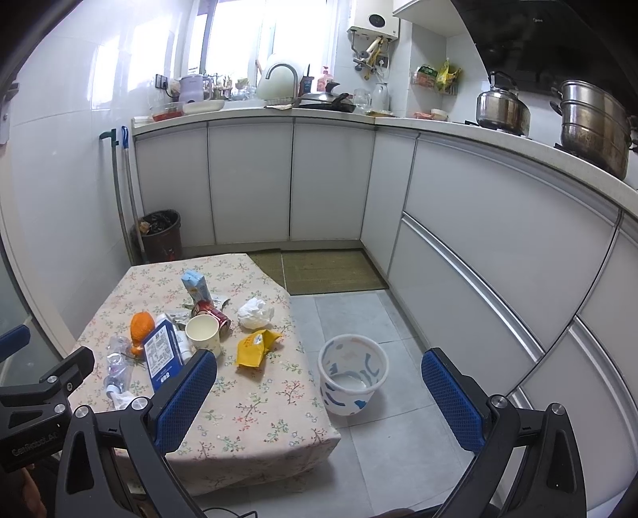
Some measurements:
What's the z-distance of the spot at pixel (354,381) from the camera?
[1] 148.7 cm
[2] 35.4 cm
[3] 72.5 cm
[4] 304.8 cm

[3] 72.5 cm

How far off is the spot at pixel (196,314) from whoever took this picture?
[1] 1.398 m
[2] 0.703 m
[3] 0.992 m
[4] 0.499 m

[4] 0.499 m

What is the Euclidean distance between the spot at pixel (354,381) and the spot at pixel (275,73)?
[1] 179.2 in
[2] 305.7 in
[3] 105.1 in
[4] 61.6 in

[4] 61.6 in

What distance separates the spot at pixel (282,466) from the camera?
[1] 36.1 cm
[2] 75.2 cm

[1] 36.1 cm

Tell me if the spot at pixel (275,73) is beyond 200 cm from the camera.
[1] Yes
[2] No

[2] No

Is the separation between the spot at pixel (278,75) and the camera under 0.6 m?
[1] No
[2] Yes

[1] No

